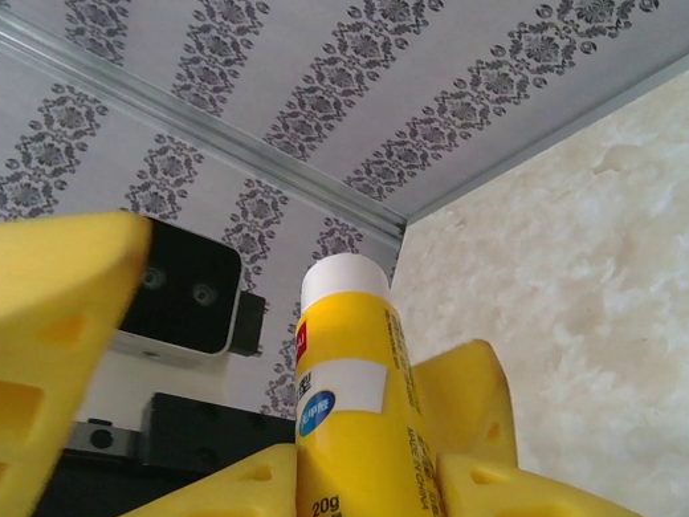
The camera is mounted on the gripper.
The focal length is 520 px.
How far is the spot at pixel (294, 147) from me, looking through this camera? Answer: about 29.9 in
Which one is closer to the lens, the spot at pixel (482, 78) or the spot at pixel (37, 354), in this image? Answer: the spot at pixel (37, 354)
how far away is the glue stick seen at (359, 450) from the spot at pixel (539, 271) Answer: about 16.8 in
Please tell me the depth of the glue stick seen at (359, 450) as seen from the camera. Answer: about 3.2 in
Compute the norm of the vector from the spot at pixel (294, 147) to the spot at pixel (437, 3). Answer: about 12.8 in
